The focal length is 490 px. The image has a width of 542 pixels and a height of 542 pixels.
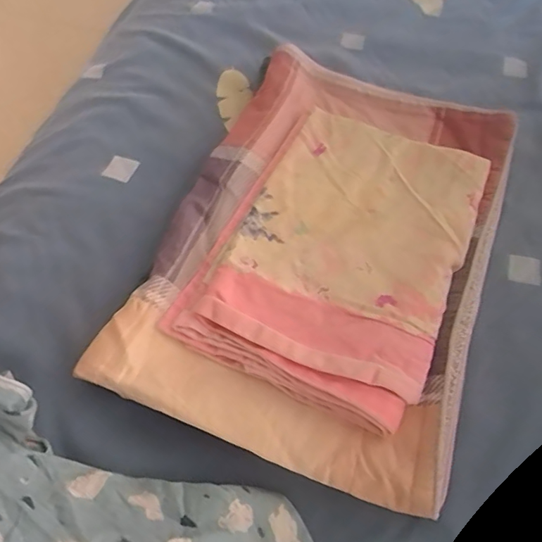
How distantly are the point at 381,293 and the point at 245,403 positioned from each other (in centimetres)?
13.6

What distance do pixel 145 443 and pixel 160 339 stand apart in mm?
78

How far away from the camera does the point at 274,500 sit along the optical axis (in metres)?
0.341

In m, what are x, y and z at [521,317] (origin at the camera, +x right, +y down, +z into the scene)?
(0.219, 0.040, 0.430)

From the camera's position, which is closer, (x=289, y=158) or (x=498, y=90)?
(x=289, y=158)

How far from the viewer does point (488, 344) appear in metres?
0.422

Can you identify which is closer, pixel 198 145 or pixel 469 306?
pixel 469 306

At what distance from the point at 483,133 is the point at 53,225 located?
0.425m

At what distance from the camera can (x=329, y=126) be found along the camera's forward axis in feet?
1.633

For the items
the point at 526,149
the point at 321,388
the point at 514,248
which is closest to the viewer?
the point at 321,388

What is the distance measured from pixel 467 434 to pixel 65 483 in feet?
0.939

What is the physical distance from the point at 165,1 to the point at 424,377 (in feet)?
2.041

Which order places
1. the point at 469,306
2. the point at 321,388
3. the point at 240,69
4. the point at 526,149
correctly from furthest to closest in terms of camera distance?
1. the point at 240,69
2. the point at 526,149
3. the point at 469,306
4. the point at 321,388

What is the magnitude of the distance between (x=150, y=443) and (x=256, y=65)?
46.1 cm

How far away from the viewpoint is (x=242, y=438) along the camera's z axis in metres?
0.336

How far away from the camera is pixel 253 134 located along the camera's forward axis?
48.2cm

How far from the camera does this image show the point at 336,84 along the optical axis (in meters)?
0.549

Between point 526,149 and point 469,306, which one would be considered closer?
point 469,306

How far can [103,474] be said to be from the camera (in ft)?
1.070

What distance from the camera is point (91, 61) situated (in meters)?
0.626

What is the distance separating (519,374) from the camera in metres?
0.410

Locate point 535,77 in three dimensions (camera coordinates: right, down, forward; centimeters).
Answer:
(31.5, -23.1, 58.6)

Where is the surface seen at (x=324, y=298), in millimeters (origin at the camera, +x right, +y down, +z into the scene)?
(42, 22, 393)
